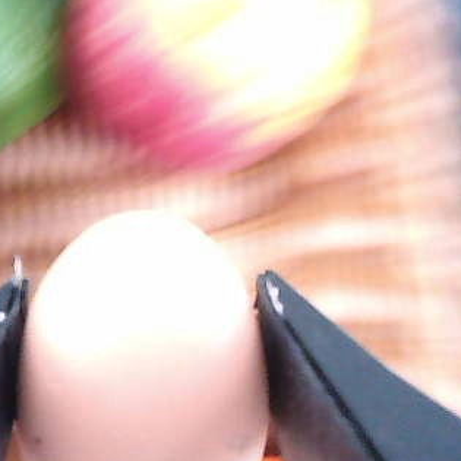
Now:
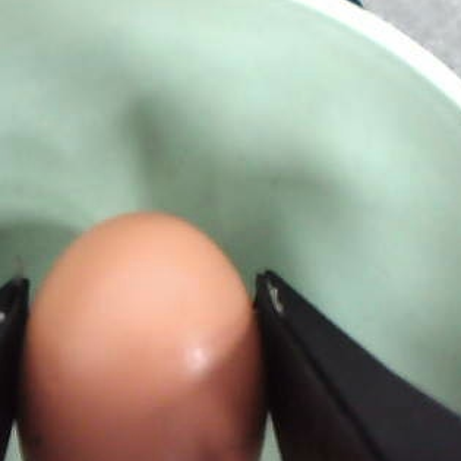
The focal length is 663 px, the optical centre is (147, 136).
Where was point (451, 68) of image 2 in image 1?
out of view
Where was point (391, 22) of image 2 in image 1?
out of view
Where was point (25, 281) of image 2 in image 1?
on the gripper
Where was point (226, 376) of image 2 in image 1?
moved
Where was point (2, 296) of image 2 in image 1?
on the gripper
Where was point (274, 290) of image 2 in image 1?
on the gripper
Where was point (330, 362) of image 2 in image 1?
on the gripper
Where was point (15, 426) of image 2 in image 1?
on the gripper
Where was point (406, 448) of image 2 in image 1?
on the gripper
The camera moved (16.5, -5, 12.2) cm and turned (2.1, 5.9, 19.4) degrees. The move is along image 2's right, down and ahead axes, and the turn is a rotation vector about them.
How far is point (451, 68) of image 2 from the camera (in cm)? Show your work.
In image 1: out of view, so can't triangulate
Depth: about 17.0 cm
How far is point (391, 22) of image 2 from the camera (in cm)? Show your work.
In image 1: out of view, so can't triangulate
Depth: about 17.0 cm
